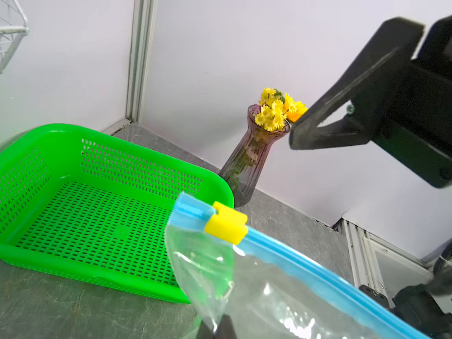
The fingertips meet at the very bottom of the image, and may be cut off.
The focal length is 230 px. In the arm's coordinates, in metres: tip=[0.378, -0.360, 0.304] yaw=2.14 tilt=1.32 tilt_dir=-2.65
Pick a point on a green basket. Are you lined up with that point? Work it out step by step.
Green basket: pixel (14, 188)
Where the gripper would land if it went straight down: below the picture
Error right in the picture: about -0.254 m
Error up in the picture: about 0.236 m
Picture right, in the arm's axes = (cos(yaw), sin(yaw)) = (cos(2.14), sin(2.14)) = (-0.539, 0.842)
Picture up, in the arm's axes = (-sin(yaw), cos(yaw)) = (-0.842, -0.539)
Move = error right * picture right + error up * picture up = -0.254 * (-0.539, 0.842) + 0.236 * (-0.842, -0.539) = (-0.062, -0.341) m
New position = tip + move = (0.378, -0.360) + (-0.062, -0.341) = (0.316, -0.701) m
Distance to move = sqrt((-0.062)^2 + (-0.341)^2) = 0.347 m
Lined up (within 0.02 m)? 0.347 >= 0.02, so no
